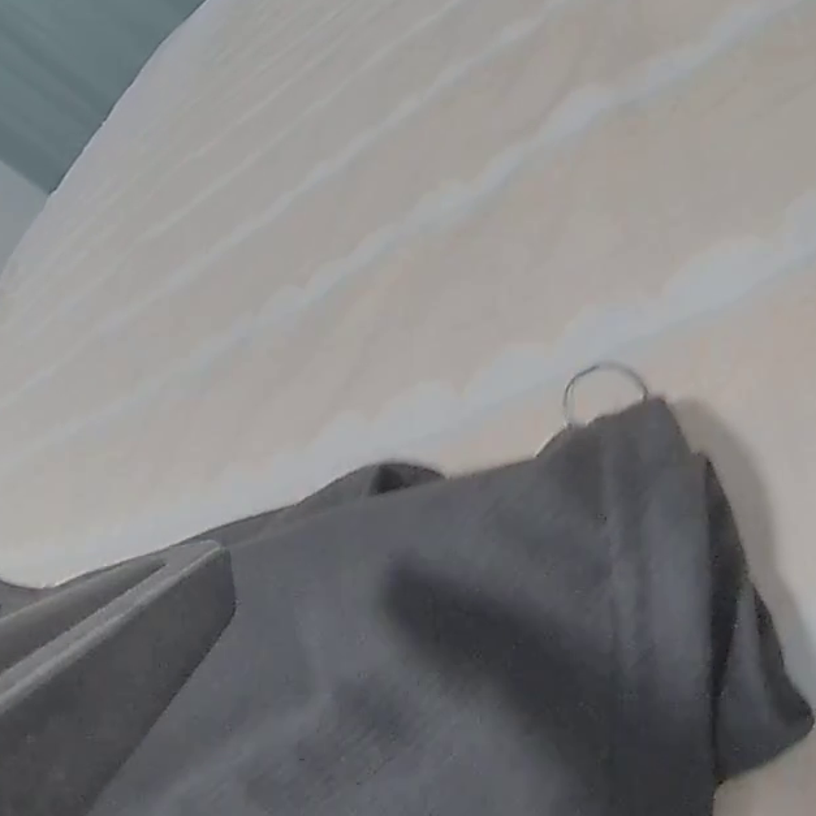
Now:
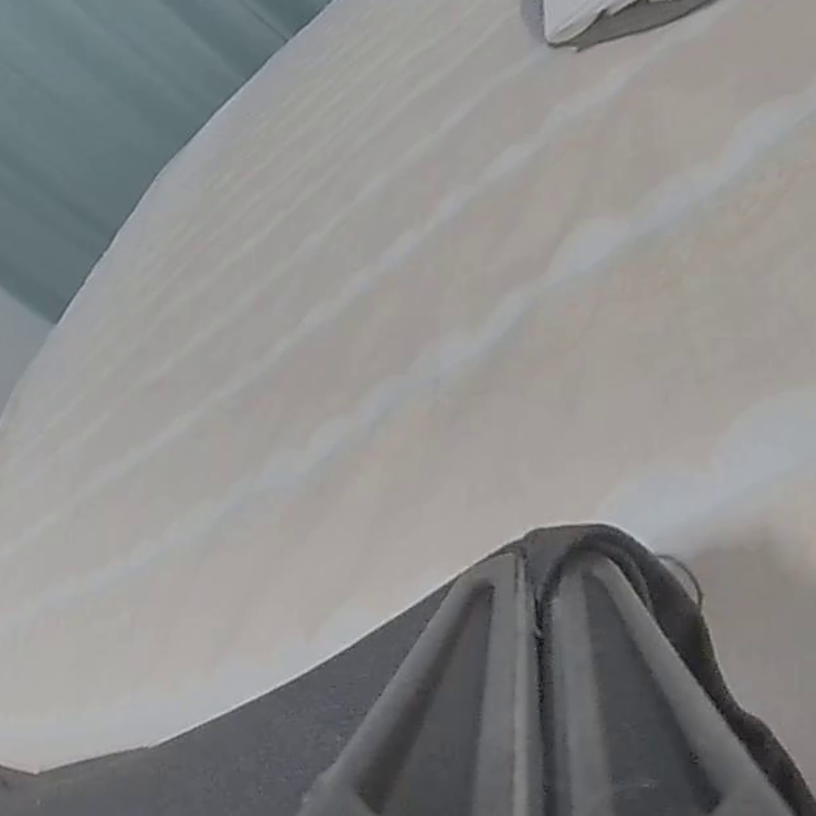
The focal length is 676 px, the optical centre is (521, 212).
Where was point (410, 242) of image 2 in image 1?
[412, 107]
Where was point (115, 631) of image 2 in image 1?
[117, 460]
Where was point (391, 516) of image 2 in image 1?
[382, 341]
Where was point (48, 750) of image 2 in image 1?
[54, 568]
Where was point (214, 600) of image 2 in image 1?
[214, 423]
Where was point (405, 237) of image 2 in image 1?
[407, 102]
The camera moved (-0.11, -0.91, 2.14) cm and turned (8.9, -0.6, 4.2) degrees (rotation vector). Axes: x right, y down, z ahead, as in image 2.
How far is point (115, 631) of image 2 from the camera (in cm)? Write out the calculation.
Same point in image 1: (117, 460)
Lens distortion: too large to triangulate
Depth ≈ 23.3 cm
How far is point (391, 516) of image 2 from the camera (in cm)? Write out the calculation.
Same point in image 1: (382, 341)
Lens distortion: too large to triangulate
Depth ≈ 17.1 cm
